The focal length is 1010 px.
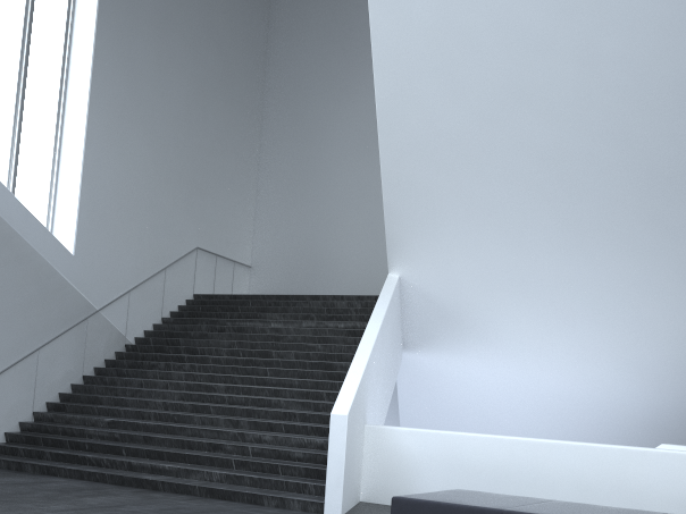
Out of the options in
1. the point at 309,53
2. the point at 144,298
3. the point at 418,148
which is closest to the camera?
the point at 418,148

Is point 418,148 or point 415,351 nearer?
point 418,148

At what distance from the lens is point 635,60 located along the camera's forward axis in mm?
12296

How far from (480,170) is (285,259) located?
38.8 ft

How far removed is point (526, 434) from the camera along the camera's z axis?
64.6 ft

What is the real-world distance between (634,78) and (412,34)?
3.25m

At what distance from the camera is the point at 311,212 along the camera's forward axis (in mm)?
26182

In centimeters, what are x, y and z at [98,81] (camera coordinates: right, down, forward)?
(-465, -334, 1944)

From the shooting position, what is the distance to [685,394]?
1607cm

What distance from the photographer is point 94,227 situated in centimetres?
1944

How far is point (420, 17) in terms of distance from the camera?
1384 centimetres

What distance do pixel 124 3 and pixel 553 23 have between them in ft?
34.8

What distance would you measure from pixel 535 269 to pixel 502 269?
2.16 ft

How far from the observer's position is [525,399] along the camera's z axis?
1887 centimetres

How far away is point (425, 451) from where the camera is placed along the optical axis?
45.2 feet

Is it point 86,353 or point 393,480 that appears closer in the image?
point 393,480

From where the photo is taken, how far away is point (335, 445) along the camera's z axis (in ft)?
41.1

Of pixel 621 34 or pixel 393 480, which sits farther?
pixel 393 480

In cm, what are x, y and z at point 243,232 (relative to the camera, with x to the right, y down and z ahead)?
(-259, -65, 2647)

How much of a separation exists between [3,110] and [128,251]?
13.6 ft

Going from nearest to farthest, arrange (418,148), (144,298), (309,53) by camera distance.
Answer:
(418,148), (144,298), (309,53)

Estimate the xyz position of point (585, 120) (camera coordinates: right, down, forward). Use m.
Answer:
(3.24, -1.82, 13.39)

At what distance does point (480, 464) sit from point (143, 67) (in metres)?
11.9
